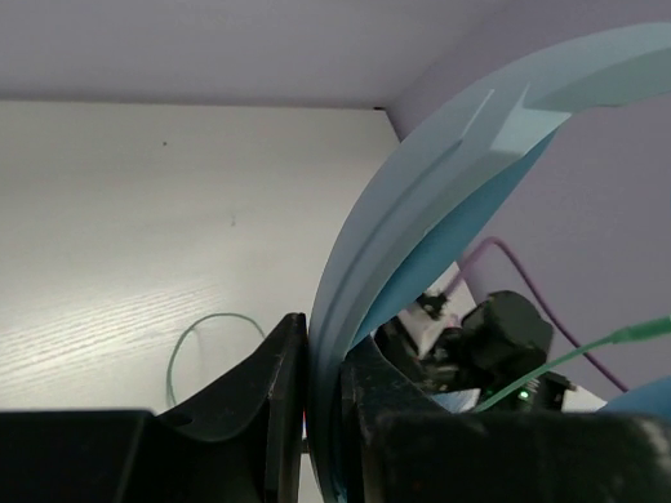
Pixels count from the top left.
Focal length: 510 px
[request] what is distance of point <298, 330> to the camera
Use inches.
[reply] about 5.0 inches
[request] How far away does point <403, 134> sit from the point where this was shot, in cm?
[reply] about 103.4 centimetres
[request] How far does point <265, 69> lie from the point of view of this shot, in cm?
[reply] about 74.1 centimetres
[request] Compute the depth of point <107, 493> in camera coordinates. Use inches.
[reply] about 1.3 inches
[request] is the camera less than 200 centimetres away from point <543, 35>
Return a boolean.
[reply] true
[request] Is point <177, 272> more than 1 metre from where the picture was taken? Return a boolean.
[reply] false
